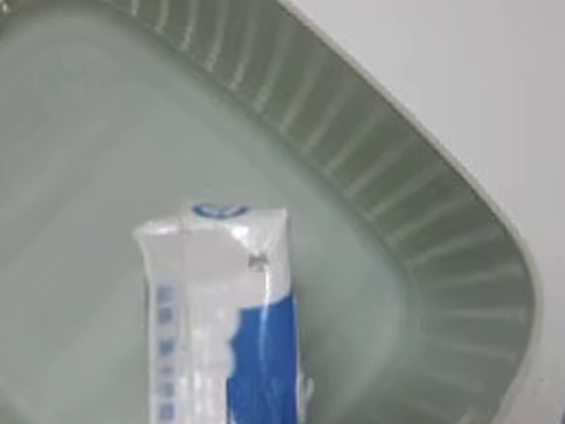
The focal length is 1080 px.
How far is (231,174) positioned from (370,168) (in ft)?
0.176

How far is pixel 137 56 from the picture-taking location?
36.5 centimetres

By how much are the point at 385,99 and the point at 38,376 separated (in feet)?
0.486

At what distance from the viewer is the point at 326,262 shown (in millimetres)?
362

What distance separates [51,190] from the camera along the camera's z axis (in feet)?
1.179

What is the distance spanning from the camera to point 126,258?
1.171ft

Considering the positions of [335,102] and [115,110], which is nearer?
[335,102]

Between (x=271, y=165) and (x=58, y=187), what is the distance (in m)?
0.071

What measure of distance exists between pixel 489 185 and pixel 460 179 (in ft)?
0.231

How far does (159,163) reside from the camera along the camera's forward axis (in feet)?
1.186

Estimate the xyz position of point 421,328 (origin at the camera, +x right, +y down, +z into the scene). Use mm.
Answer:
(47, 39, 362)

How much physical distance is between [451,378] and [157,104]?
0.135 m

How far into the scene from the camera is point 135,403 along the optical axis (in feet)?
1.155

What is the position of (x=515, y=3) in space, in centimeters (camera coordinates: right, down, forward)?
(8.1, -7.2, 37.6)

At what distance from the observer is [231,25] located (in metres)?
0.323

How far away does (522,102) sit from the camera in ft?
1.220

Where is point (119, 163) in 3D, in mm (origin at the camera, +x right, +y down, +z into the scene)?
(-54, -16, 361)

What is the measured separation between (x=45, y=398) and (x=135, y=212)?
0.068 m

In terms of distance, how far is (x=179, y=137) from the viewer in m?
0.363
